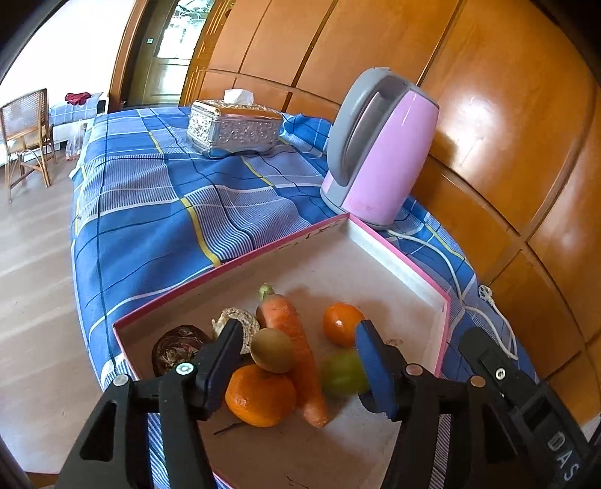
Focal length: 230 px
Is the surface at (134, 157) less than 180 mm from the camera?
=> Nope
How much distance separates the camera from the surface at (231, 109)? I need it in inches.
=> About 13.2 in
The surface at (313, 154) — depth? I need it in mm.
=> About 542 mm
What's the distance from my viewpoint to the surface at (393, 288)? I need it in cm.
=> About 27.0 cm
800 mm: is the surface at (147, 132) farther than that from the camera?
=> Nope
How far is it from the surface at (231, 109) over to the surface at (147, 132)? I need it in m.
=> About 0.229 m
